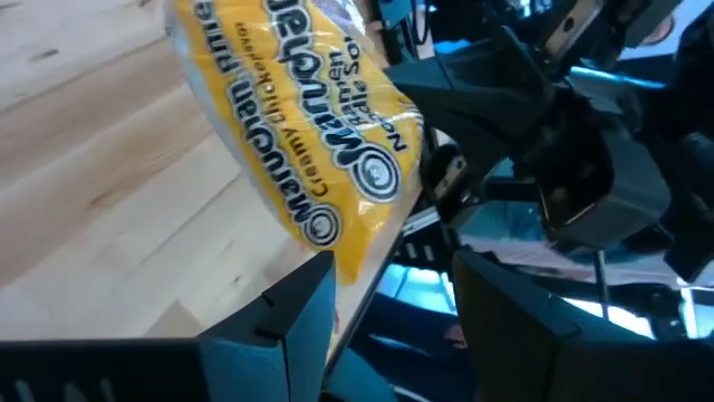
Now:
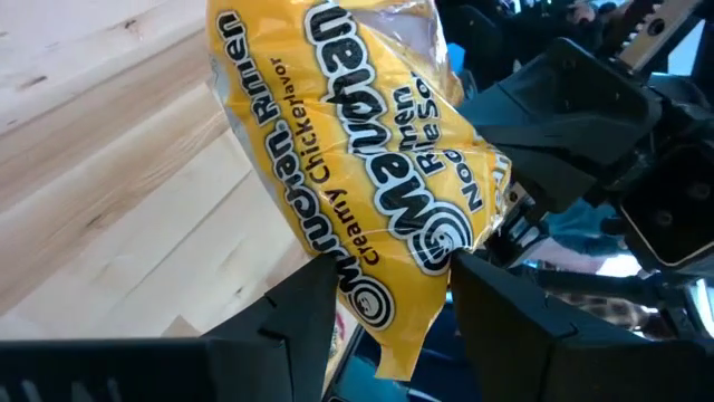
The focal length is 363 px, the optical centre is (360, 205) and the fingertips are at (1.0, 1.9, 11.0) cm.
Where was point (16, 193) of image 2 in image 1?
[23, 166]
